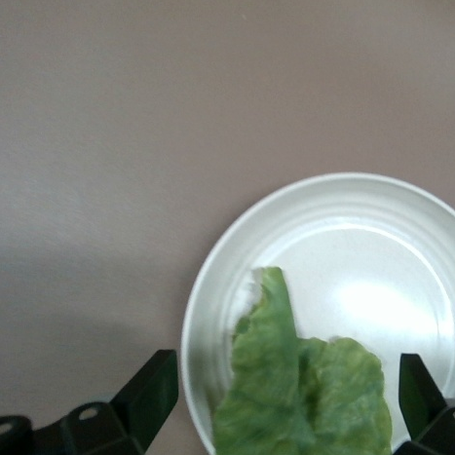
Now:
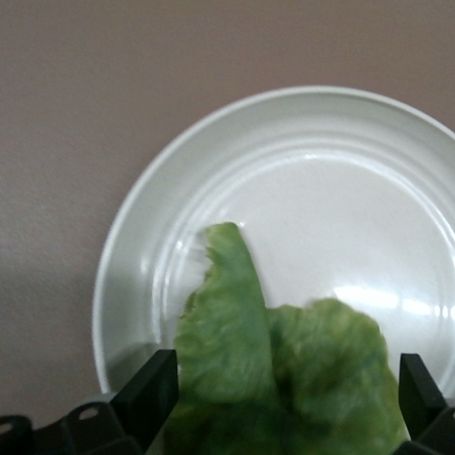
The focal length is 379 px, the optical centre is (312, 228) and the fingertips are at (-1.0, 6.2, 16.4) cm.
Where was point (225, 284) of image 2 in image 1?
[271, 313]
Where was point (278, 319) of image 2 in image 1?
[307, 347]
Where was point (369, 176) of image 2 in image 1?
[388, 240]
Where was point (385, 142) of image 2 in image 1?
[402, 214]
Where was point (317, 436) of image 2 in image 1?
[325, 443]
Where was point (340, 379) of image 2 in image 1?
[347, 401]
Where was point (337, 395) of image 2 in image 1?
[342, 413]
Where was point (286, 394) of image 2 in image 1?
[305, 407]
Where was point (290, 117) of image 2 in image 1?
[329, 194]
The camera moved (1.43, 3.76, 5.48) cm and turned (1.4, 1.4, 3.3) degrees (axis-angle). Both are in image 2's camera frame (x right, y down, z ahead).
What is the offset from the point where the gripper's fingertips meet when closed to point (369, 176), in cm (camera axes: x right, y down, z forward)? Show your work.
Same point in image 1: (388, 240)
Lens distortion: small
Corrected for the turn = (388, 240) rotated by (-1.4, -1.4, -3.3) degrees = (379, 245)
Parallax in y = 245 − 176 = 69 px
Pixels from centre = 245 − 228 = 17 px
Depth = (focal length × move down − pixels from centre × move ahead) ÷ parallax = (379 × 3.76 − 17 × 5.48) ÷ 69 = (1425.04 − 93.16) ÷ 69 = 1331.88 ÷ 69 = 19.3 cm
Right of the camera = (x − centre x) × depth ÷ focal length = (369 − 312) × 19.3 ÷ 379 = 2.9 cm
Down from the camera = (y − centre y) × depth ÷ focal length = (176 − 228) × 19.3 ÷ 379 = -2.6 cm
Offset = (right, down, depth) − fingertips = (2.9, -2.6, 19.3) − (-1.0, 6.2, 16.4) = (3.9, -8.8, 2.9) cm
Between the fingers? no
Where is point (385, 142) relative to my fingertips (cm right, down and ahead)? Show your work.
Same point in image 1: (402, 214)
Lens distortion: small
Corrected for the turn = (402, 214) rotated by (-1.4, -1.4, -3.3) degrees = (392, 218)
Parallax in y = 218 − 142 = 76 px
Pixels from centre = 218 − 228 = -10 px
Depth = (focal length × move down − pixels from centre × move ahead) ÷ parallax = (379 × 3.76 − (-10) × 5.48) ÷ 76 = (1425.04 − (-54.8)) ÷ 76 = 1479.84 ÷ 76 = 19.5 cm
Right of the camera = (x − centre x) × depth ÷ focal length = (385 − 312) × 19.5 ÷ 379 = 3.8 cm
Down from the camera = (y − centre y) × depth ÷ focal length = (142 − 228) × 19.5 ÷ 379 = -4.4 cm
Offset = (right, down, depth) − fingertips = (3.8, -4.4, 19.5) − (-1.0, 6.2, 16.4) = (4.8, -10.6, 3.1) cm
Between the fingers? no
